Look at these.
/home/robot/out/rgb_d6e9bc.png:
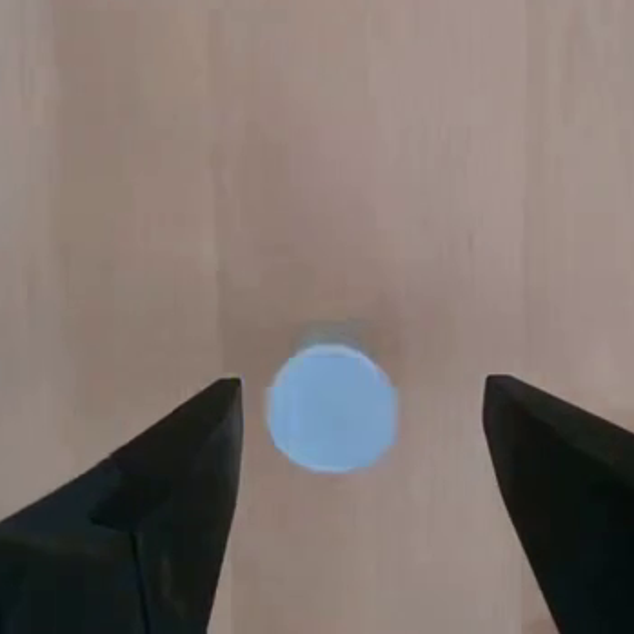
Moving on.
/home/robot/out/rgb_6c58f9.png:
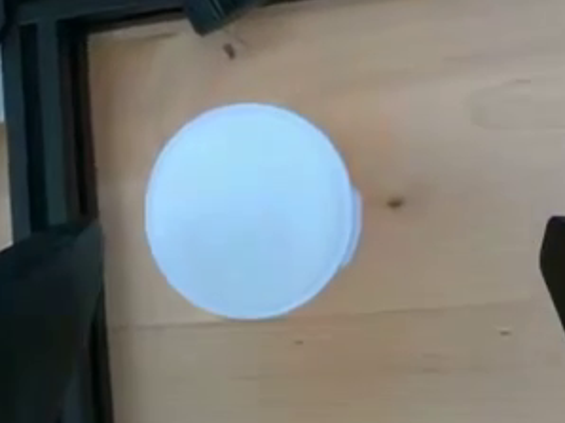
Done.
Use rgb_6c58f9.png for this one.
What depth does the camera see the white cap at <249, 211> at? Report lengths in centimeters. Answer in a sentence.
Seen from the camera, the white cap at <249, 211> lies at a depth of 12.7 cm.

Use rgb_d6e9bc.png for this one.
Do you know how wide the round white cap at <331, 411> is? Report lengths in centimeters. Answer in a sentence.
The round white cap at <331, 411> has a width of 2.6 cm.

